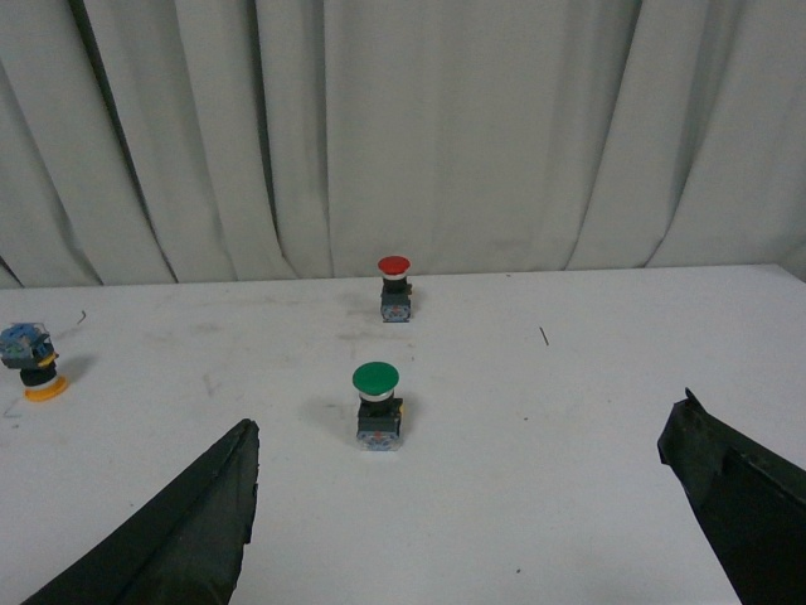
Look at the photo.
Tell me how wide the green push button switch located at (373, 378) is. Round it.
4 cm
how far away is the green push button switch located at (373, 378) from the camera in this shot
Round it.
40 cm
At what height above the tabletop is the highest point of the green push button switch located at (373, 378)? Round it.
8 cm
